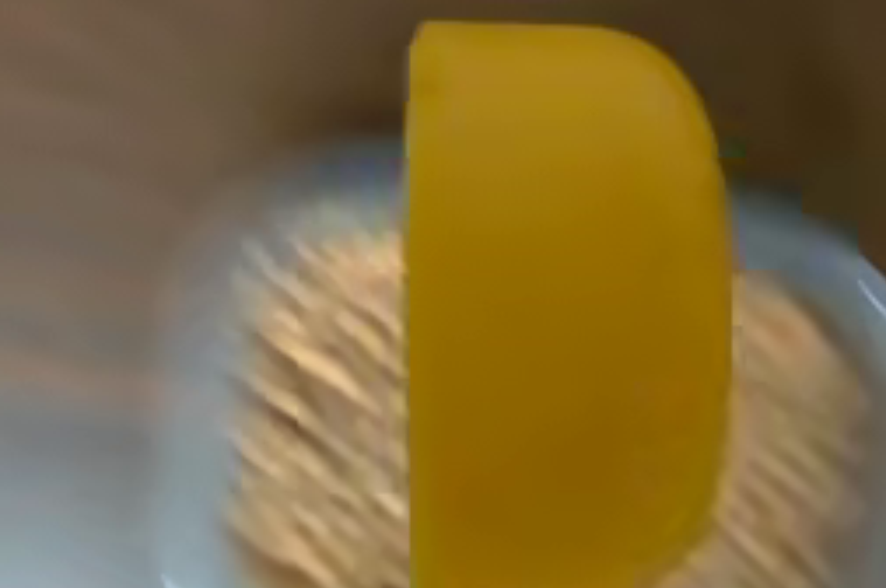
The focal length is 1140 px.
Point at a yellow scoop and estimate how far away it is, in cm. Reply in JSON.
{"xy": [562, 194], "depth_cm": 10.1}
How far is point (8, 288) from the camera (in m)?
0.291
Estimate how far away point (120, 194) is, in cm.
29.1
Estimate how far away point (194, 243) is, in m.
0.295
